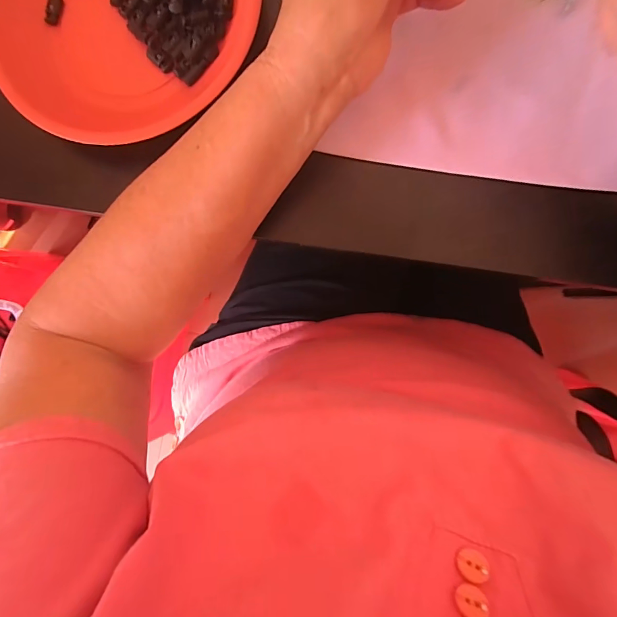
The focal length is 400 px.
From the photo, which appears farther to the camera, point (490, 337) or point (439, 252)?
point (490, 337)

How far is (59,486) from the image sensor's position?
6.60 inches

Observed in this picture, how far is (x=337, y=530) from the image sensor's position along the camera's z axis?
0.178 metres

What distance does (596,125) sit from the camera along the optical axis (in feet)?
0.891

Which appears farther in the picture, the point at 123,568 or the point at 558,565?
the point at 558,565

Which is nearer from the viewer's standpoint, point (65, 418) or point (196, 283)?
point (65, 418)

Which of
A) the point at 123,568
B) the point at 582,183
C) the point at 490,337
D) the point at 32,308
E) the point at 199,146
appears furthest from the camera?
the point at 490,337

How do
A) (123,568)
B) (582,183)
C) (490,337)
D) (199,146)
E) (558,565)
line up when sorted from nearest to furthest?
(123,568)
(558,565)
(199,146)
(582,183)
(490,337)

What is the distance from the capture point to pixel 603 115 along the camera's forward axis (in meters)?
0.270

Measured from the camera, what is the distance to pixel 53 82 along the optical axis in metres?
0.259

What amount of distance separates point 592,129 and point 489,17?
0.099 meters

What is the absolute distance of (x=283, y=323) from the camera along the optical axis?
396mm

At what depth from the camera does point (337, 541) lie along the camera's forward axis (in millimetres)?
174

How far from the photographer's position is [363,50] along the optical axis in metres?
0.201

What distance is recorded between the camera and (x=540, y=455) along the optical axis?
0.212 m

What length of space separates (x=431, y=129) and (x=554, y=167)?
0.079 metres

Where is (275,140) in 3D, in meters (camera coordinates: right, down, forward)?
(-0.020, -0.091, 0.209)

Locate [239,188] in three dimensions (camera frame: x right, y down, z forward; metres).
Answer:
(-0.040, -0.068, 0.214)

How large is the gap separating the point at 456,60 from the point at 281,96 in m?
0.145

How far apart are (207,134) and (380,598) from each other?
0.727ft

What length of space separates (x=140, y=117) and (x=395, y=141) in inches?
6.98

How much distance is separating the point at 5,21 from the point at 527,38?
364 mm

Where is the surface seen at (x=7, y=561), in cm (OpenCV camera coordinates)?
(-11.1, 9.2, 13.9)
